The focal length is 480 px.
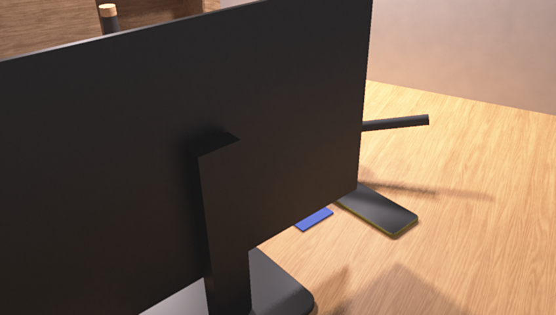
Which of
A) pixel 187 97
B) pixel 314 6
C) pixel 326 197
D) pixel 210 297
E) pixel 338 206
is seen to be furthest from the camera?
pixel 338 206

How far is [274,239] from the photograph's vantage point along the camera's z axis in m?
0.801

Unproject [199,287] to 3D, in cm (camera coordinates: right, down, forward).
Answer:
(-11.5, 18.9, 70.2)

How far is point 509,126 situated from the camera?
1.113 meters

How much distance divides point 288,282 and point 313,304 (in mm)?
53

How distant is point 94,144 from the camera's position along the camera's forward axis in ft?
1.450

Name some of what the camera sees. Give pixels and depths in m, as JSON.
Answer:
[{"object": "phone", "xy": [377, 210], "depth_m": 0.847}]

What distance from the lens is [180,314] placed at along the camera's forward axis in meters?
0.662

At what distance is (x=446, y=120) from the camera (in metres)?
1.146

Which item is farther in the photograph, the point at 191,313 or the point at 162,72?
the point at 191,313

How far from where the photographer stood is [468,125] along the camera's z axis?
112.2 cm

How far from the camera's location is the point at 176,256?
1.869 ft

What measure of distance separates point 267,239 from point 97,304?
239 mm

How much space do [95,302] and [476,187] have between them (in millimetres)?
707

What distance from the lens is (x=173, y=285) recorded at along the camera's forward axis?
1.921 ft

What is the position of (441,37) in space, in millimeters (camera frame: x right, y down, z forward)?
(409, -299, 1200)

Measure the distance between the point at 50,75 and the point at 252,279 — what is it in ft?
1.417

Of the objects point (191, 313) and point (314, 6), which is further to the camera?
point (191, 313)
